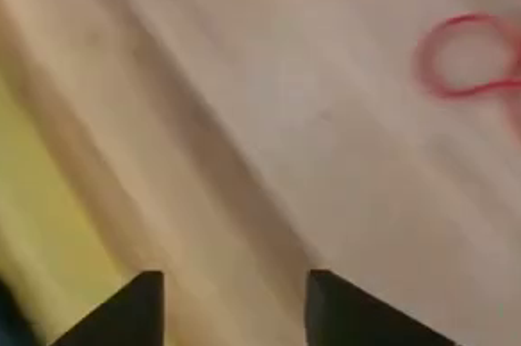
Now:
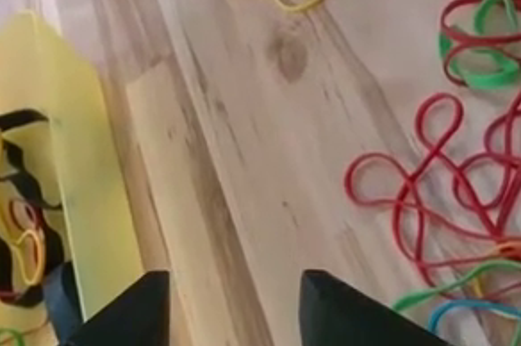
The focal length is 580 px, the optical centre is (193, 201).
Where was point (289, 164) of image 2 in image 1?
[316, 55]
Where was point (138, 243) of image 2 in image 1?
[90, 218]
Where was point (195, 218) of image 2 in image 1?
[175, 162]
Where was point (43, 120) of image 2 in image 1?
out of view
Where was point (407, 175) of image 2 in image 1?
[519, 40]
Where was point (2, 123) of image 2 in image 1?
out of view
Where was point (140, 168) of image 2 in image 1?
[55, 102]
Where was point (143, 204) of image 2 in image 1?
[77, 155]
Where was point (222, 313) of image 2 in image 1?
[262, 295]
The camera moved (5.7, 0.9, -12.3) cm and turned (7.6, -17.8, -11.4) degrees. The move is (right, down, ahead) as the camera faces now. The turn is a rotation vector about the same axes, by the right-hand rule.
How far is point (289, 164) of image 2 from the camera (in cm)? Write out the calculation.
Match in image 1: (316, 55)
Lens distortion: small
With the camera's turn undone = (316, 55) rotated by (-7.6, 17.8, 11.4) degrees = (541, 170)
Parallax in x = 541 − 289 = 252 px
Pixels from centre = 541 − 193 = 348 px
Depth = (focal length × move right − pixels from centre × move ahead) ÷ parallax = (580 × 5.7 − 348 × (-12.3)) ÷ 252 = (3306 − (-4280.4)) ÷ 252 = 7586.4 ÷ 252 = 30.1 cm
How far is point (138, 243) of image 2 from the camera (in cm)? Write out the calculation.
Match in image 1: (90, 218)
Lens distortion: small
With the camera's turn undone = (90, 218) rotated by (-7.6, 17.8, 11.4) degrees = (262, 293)
Parallax in x = 262 − 138 = 124 px
Pixels from centre = 262 − 193 = 69 px
Depth = (focal length × move right − pixels from centre × move ahead) ÷ parallax = (580 × 5.7 − 69 × (-12.3)) ÷ 124 = (3306 − (-848.7)) ÷ 124 = 4154.7 ÷ 124 = 33.5 cm
